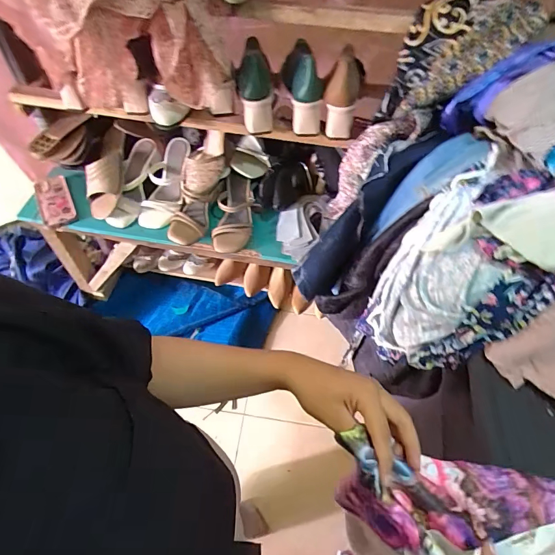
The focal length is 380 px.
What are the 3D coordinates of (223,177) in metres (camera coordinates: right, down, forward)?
(-0.128, -0.238, 0.911)

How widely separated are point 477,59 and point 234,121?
0.444 m

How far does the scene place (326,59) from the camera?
102.8cm

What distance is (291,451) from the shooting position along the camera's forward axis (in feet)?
4.091

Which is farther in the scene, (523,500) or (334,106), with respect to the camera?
(334,106)

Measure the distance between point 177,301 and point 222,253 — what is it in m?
0.614

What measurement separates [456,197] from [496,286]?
4.74 inches

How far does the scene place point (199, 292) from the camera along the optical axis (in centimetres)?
143.8

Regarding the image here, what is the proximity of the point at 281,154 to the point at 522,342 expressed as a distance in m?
0.691

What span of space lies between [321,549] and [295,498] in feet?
0.476

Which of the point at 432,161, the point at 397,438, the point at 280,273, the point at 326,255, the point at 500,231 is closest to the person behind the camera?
the point at 397,438

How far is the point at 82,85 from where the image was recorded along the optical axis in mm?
565

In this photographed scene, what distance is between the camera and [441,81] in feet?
1.795

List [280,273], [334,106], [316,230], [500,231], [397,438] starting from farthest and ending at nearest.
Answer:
1. [280,273]
2. [316,230]
3. [334,106]
4. [500,231]
5. [397,438]

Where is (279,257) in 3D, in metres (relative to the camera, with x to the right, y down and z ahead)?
(0.005, -0.046, 0.887)

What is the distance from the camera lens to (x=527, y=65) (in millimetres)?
501

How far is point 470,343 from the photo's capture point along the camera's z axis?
478 mm

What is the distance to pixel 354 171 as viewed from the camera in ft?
2.112

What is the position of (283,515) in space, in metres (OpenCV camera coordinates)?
(0.016, 0.705, 1.139)

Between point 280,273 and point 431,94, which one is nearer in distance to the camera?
point 431,94

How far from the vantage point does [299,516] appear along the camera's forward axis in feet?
3.720

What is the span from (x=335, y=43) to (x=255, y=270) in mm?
657

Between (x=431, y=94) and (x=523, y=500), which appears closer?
(x=523, y=500)
